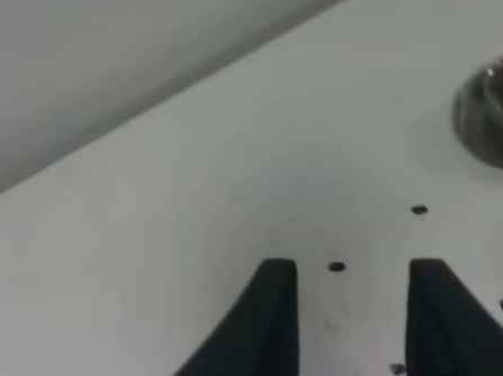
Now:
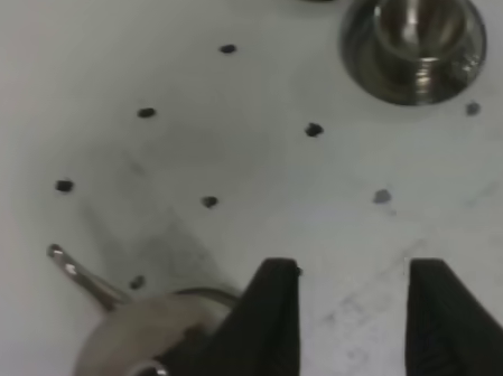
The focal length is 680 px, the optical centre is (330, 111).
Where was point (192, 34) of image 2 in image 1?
[384, 191]
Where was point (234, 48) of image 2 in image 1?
[425, 209]
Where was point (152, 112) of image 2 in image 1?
[344, 267]
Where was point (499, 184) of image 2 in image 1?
out of view
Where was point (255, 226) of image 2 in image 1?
out of view
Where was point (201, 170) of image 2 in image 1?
[388, 332]
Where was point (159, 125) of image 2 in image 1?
[348, 280]
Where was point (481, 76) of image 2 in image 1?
out of view
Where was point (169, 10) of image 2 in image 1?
[364, 167]
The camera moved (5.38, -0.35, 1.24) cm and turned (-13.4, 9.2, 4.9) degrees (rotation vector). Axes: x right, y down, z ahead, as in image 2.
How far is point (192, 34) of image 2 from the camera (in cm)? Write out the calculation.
In image 1: (384, 191)
Lens distortion: small
Without the rotation = (384, 191) rotated by (13.4, -9.2, -4.9) degrees = (274, 31)
Shift in x = 274 - 192 = 82 px
Pixels from centre = 274 - 330 = -56 px
Depth = (focal length * move right - pixels from centre * move ahead) / shift = (680 * 5.38 - (-56) * 1.24) / 82 = (3658.4 - (-69.44)) / 82 = 3727.84 / 82 = 45.5 cm
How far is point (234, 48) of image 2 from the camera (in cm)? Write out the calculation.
In image 1: (425, 209)
Lens distortion: small
Without the rotation = (425, 209) rotated by (13.4, -9.2, -4.9) degrees = (316, 45)
Shift in x = 316 - 234 = 82 px
Pixels from centre = 316 - 330 = -14 px
Depth = (focal length * move right - pixels from centre * move ahead) / shift = (680 * 5.38 - (-14) * 1.24) / 82 = (3658.4 - (-17.36)) / 82 = 3675.76 / 82 = 44.8 cm
